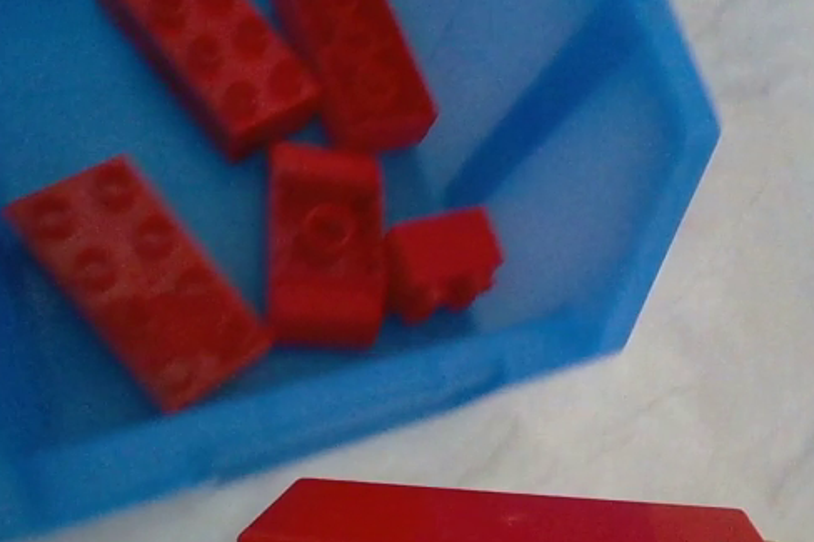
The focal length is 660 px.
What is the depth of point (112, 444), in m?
0.12
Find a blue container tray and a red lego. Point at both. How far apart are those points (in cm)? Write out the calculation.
Blue container tray: pixel (577, 124), depth ≈ 15.9 cm
Red lego: pixel (99, 230), depth ≈ 15.9 cm
Gap across the image ≈ 12.0 cm
Depth gap = 15.9 - 15.9 = 0.0 cm
Distance = √(gap across the image² + depth gap²) = √(12.0² + 0.0²) = 12.0 cm
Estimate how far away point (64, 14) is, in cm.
19.0
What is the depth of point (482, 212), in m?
0.20
